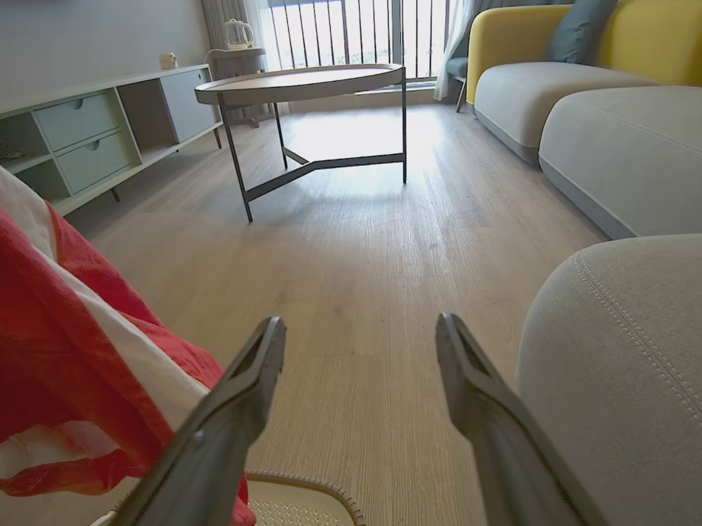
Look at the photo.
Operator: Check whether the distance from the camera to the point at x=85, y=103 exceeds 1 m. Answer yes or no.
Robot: yes
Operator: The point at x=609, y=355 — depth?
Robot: 0.33 m
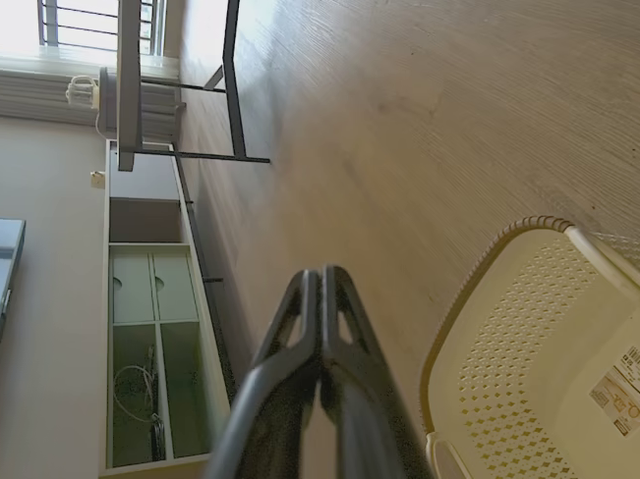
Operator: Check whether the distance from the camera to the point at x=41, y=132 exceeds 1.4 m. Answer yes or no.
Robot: yes
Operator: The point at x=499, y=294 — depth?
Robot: 0.45 m
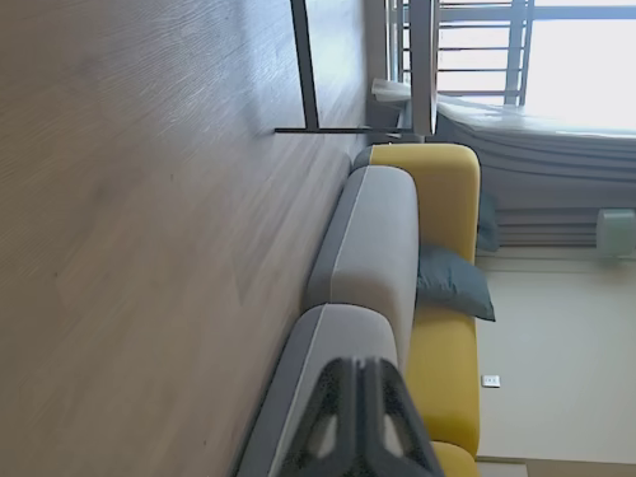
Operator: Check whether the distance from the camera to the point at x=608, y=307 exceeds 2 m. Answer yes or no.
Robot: yes
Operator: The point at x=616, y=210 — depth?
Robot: 3.61 m
